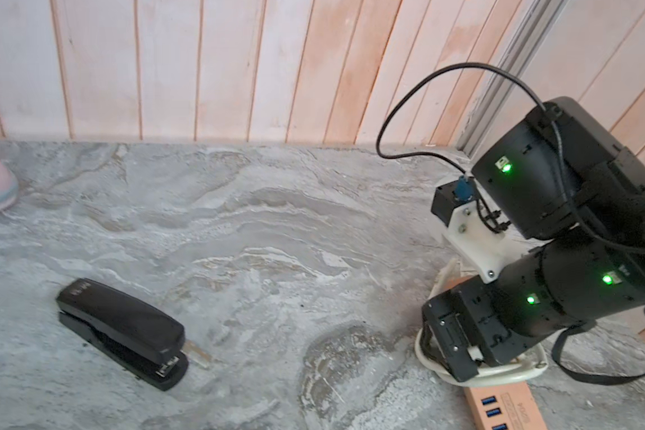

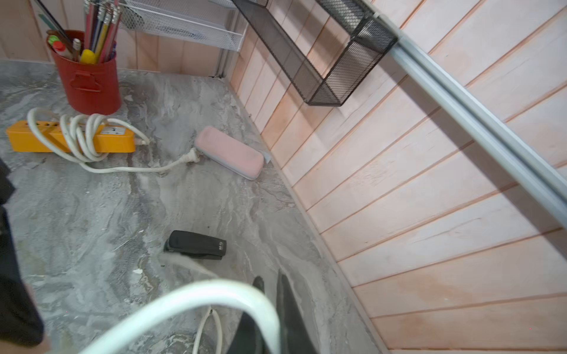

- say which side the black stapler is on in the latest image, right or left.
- left
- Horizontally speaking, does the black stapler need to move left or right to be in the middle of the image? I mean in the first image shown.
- right
